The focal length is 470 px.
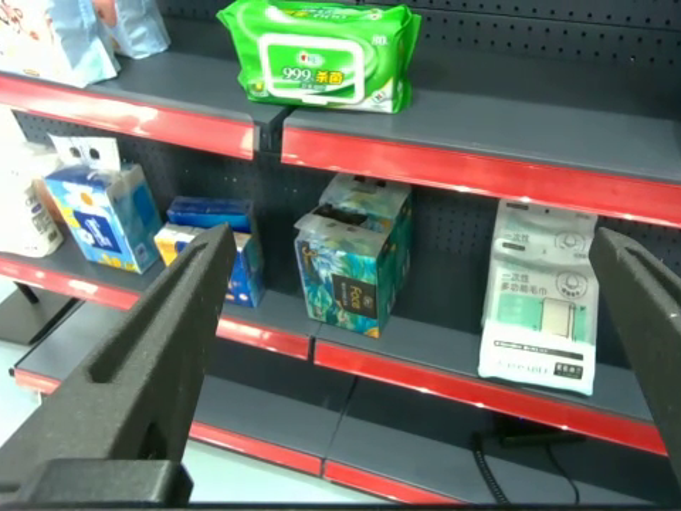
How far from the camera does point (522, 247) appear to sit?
747 mm

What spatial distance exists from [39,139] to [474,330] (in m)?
0.934

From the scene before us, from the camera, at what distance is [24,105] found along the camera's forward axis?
24.61 inches

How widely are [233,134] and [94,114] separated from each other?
191 millimetres

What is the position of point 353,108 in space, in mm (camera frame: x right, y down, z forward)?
(18, -167, 534)

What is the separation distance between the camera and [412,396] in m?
1.054

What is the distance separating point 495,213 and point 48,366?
42.39 inches

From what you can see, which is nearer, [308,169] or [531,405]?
[531,405]

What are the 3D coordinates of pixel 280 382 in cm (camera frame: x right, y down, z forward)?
(-13.4, 29.5, 108.8)

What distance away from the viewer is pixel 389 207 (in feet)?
2.342

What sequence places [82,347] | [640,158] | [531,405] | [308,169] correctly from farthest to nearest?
[82,347] → [308,169] → [531,405] → [640,158]

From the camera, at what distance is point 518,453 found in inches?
37.43

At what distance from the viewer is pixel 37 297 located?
1466mm

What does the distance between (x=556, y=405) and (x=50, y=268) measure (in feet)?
3.009

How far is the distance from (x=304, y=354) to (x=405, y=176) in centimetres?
39.8

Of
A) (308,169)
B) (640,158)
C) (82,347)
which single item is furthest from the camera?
(82,347)

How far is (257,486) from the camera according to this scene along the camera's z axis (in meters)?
1.017

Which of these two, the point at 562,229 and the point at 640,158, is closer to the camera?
the point at 640,158

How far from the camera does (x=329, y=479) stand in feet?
3.176

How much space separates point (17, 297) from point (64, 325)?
345mm

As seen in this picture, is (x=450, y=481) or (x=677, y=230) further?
(x=450, y=481)

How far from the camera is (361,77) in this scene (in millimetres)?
503

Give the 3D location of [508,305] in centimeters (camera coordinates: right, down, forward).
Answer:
(26.5, 7.9, 70.5)
